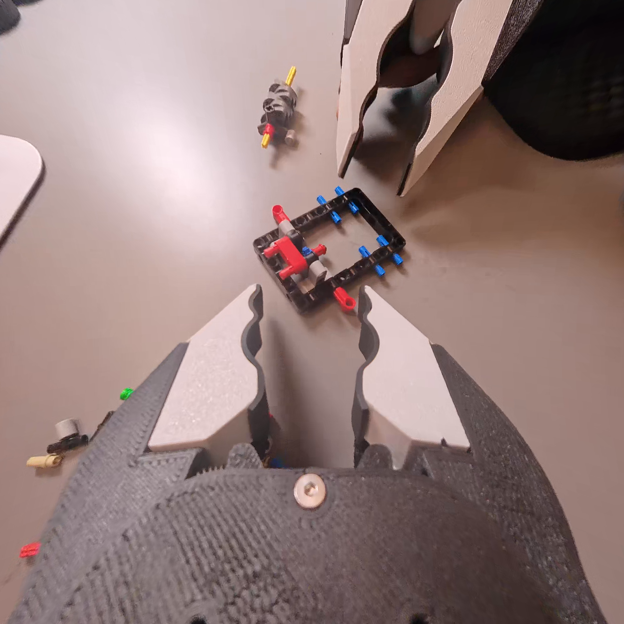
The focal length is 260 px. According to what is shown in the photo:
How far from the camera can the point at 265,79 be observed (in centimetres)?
22.7

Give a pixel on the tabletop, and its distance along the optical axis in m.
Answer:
(152,202), 0.183 m

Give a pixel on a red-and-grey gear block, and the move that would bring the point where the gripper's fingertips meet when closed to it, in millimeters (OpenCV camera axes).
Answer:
(292,258), offset (-12, -17, 0)

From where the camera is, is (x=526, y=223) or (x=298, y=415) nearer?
(x=298, y=415)

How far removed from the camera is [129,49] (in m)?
0.23

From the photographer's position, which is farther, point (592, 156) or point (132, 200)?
point (592, 156)

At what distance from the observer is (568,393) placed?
0.527ft

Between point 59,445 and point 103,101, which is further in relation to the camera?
point 103,101

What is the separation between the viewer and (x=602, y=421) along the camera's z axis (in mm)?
157

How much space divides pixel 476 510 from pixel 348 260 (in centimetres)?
15.0

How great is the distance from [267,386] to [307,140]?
190mm

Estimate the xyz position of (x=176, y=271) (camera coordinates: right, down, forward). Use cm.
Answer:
(-8.7, -2.6, 16.9)

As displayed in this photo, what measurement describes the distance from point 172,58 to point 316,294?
251 mm

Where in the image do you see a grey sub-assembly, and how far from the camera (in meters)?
(278, 104), 0.189 meters

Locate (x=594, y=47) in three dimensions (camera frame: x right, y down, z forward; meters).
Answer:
(0.253, -0.237, 0.235)

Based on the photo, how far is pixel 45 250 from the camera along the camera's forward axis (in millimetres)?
167

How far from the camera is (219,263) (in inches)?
6.80

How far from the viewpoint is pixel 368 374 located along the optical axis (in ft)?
0.27

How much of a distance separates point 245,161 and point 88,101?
0.14 metres

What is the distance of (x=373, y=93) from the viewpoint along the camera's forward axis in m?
0.15
